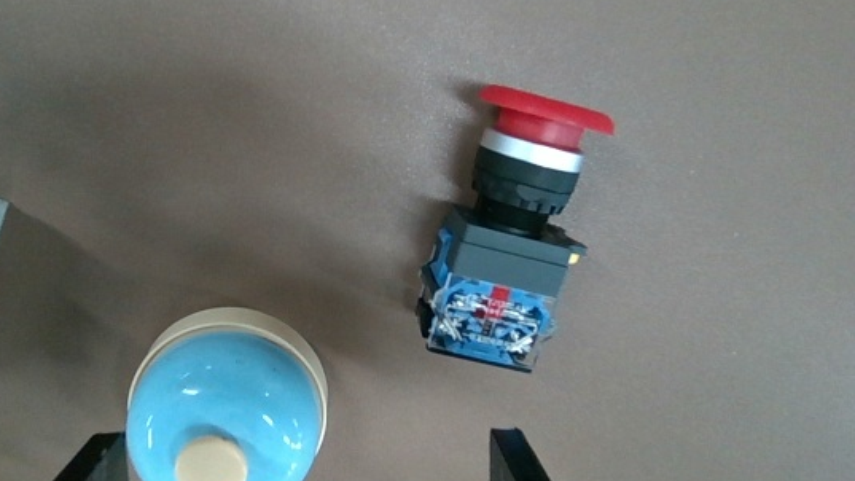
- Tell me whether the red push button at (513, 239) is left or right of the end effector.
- right
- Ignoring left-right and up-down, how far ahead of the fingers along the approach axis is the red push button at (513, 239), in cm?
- ~1.2 centimetres
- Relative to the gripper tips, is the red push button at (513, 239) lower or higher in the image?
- higher
